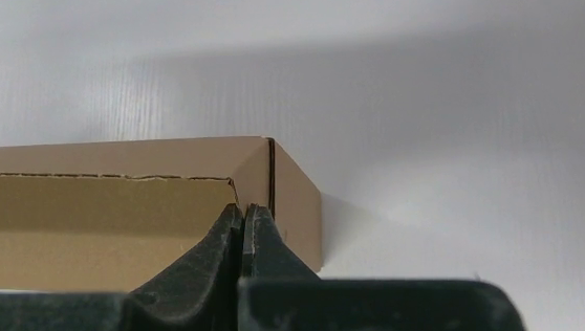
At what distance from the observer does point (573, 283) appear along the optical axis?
12.74 inches

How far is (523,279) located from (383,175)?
0.395 ft

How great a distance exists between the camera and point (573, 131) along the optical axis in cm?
33.6

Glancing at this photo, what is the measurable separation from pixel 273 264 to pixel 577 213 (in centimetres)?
31.1

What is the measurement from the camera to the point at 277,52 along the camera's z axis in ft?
1.224

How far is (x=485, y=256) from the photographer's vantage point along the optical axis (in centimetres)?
33.3

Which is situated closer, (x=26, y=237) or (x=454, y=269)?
(x=26, y=237)

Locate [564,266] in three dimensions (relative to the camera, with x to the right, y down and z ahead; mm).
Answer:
(188, 70, 326)

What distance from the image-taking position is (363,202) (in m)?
0.349

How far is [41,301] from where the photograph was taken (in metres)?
0.032

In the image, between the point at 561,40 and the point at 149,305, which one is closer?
the point at 149,305

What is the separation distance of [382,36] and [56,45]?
290mm

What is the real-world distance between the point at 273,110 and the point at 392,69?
99mm

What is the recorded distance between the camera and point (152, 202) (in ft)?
0.570

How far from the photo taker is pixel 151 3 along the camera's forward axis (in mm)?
394

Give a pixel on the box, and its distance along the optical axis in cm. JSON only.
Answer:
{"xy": [23, 228], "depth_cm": 18.1}

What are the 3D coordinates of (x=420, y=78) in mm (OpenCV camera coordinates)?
(98, -67, 355)
